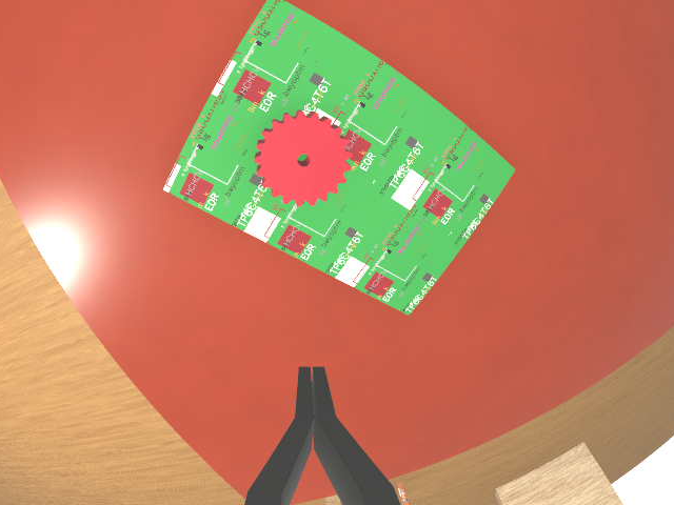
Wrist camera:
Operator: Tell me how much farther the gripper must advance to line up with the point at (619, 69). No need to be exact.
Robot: ~14 cm
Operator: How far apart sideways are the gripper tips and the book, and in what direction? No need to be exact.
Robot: 6 cm right
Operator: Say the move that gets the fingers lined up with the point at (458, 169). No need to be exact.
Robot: 10 cm right / 6 cm up
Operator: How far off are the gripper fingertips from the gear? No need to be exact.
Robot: ~11 cm
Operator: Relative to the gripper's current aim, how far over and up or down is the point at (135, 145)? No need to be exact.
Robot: 11 cm left / 8 cm up
